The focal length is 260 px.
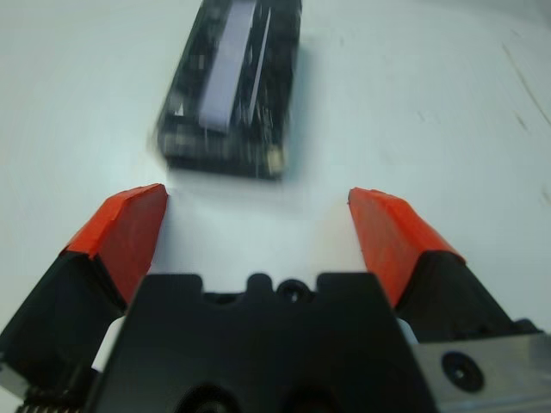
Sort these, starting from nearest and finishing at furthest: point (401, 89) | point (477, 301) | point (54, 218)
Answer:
1. point (477, 301)
2. point (54, 218)
3. point (401, 89)

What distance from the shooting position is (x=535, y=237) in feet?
0.38

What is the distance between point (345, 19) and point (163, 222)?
0.18 metres

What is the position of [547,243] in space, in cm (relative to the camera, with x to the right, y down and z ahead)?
(13.4, 1.2, 11.6)

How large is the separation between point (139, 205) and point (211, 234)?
0.104 feet

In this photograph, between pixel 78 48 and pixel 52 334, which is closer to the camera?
pixel 52 334

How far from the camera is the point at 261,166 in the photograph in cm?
10.9

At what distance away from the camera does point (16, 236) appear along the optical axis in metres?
0.11

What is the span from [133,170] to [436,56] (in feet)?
0.64

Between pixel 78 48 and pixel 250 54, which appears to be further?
pixel 78 48

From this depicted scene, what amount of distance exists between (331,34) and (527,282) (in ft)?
0.56

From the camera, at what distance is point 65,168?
0.12 metres

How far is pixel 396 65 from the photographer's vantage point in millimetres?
157

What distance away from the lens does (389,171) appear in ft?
0.42

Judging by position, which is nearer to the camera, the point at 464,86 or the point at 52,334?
the point at 52,334

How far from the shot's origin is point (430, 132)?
13.8cm

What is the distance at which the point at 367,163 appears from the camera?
0.13 m

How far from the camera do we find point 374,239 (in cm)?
9.8

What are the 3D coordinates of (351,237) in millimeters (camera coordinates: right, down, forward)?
(40, 9, 114)

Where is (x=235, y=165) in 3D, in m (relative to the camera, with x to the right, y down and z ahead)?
(-0.011, -0.022, 0.111)

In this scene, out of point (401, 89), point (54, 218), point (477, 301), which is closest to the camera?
point (477, 301)

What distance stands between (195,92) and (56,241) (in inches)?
3.42
